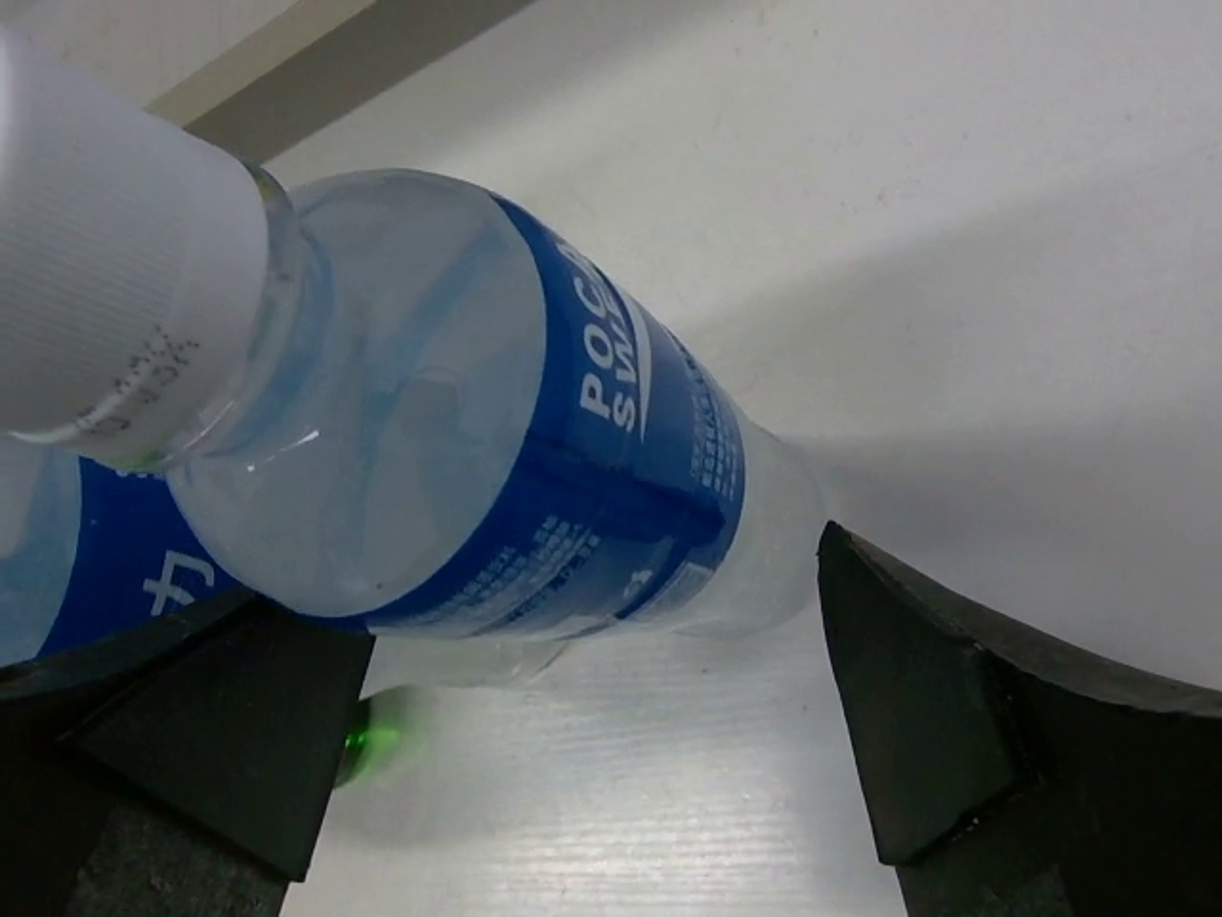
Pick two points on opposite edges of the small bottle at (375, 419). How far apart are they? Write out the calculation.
Physical size: about 5.7 cm
Opposite edges: (313, 615), (451, 180)
Size in the image = sqrt((451 - 313)^2 + (615 - 180)^2) = 456 px
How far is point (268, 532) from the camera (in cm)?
8.5
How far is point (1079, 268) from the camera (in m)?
0.21
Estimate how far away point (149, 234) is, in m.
0.06
